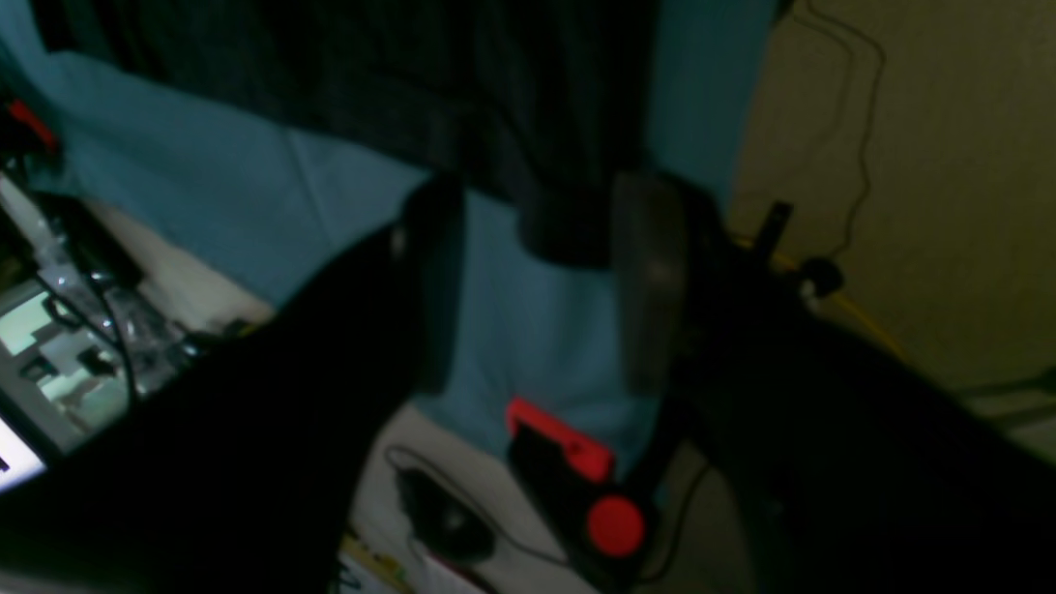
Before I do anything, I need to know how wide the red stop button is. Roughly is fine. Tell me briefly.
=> 25 millimeters wide.
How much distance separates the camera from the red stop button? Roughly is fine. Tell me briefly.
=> 225 millimeters, roughly.
